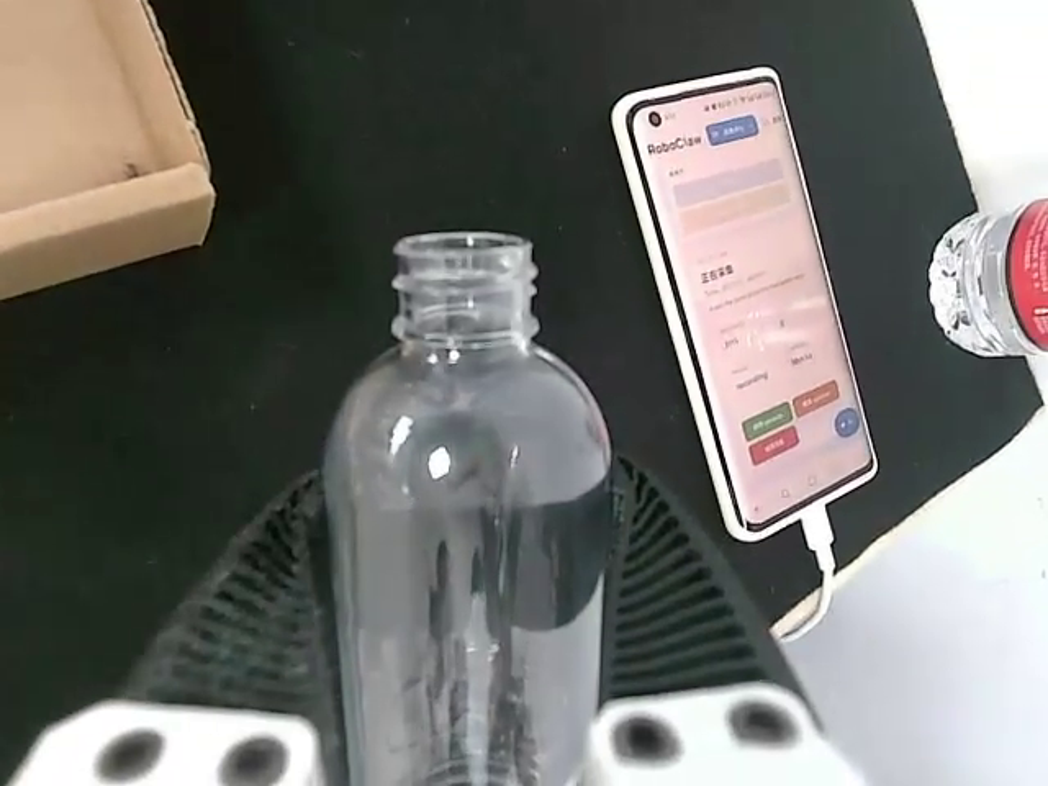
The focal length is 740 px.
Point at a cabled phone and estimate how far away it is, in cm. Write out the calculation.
Location: (745, 295)
Edge pixels: (689, 81), (803, 513)
Size in the image = √((803 - 689)² + (513 - 81)²) = 447 px
True size ≈ 16.1 cm
Depth = focal length × true size / size in the image = 740 × 16.1 / 447 = 26.7 cm
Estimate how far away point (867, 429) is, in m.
0.292
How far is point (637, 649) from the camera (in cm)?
9.1
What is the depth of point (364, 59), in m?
0.222
